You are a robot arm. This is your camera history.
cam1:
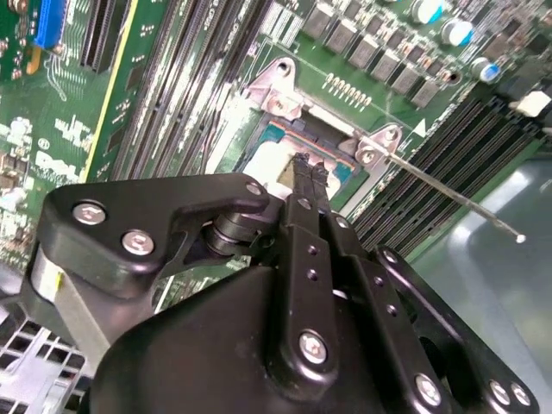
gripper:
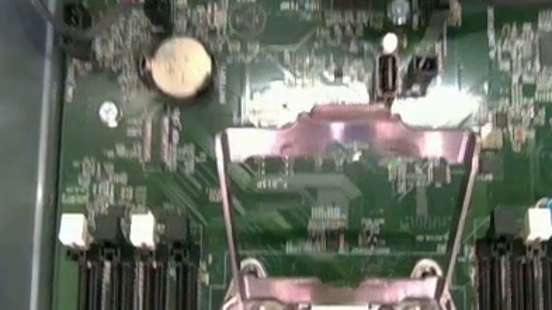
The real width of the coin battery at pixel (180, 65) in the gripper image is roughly 20 millimetres.
